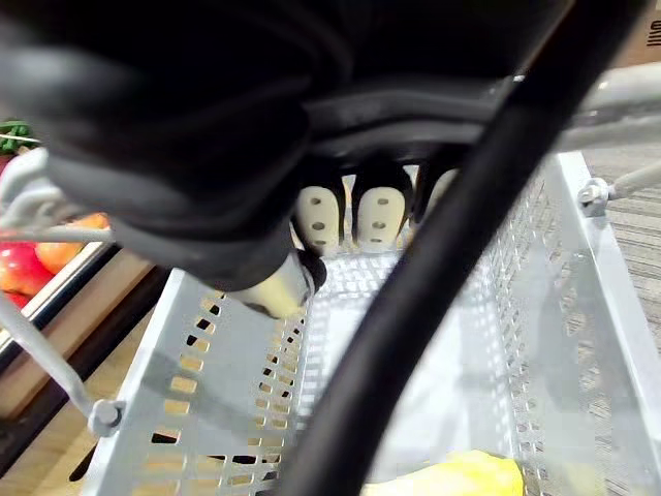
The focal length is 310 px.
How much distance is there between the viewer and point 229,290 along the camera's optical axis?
0.083 meters

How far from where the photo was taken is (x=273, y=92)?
5.2 cm

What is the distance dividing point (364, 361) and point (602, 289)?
0.436ft

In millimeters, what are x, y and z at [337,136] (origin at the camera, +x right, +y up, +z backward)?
(4, 29, -72)

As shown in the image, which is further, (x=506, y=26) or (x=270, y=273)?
(x=270, y=273)

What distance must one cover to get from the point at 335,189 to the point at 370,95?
0.090ft

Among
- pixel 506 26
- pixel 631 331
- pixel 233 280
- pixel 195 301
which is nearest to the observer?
pixel 506 26

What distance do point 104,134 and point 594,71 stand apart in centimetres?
7.7

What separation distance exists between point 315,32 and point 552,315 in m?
0.191

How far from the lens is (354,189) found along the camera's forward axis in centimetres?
8.9

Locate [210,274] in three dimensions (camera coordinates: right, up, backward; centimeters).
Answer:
(-2.6, -0.3, -7.3)

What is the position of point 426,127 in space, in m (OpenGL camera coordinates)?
(0.023, 0.030, -0.070)

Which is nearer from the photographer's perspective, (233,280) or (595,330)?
(233,280)

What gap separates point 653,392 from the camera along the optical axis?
0.353 feet

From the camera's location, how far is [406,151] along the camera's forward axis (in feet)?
0.261

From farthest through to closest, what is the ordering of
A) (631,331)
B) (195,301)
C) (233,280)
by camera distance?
(195,301)
(631,331)
(233,280)

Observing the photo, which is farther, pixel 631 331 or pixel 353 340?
pixel 631 331

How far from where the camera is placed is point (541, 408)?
0.193 meters

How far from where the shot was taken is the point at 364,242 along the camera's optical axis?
0.353 ft

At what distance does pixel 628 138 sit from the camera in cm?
6.4

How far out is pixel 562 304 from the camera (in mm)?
161

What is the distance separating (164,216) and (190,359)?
0.529 ft

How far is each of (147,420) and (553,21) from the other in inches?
8.33
